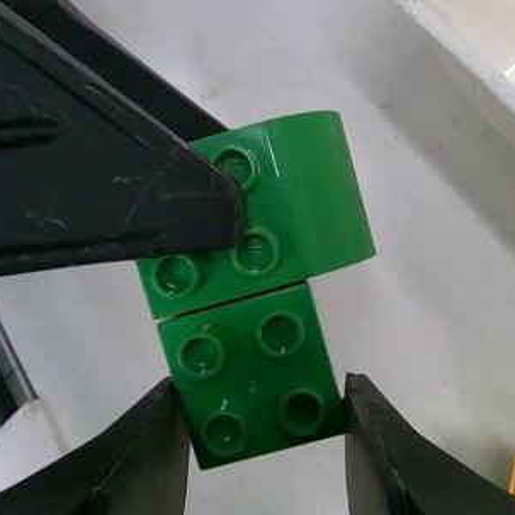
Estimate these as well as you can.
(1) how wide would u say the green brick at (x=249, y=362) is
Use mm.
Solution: 30
